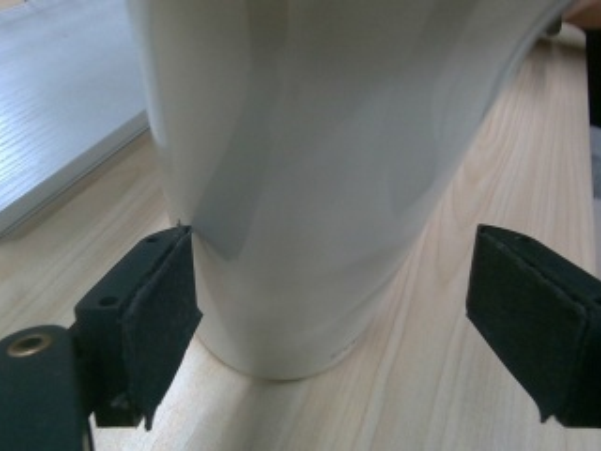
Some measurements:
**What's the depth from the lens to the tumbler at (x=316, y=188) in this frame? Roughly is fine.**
3 in

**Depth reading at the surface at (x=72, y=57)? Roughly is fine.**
10 in

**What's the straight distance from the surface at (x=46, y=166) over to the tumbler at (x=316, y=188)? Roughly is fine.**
7 in

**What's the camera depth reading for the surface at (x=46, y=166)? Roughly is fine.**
8 in

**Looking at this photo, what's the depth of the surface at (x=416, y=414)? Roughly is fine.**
6 in

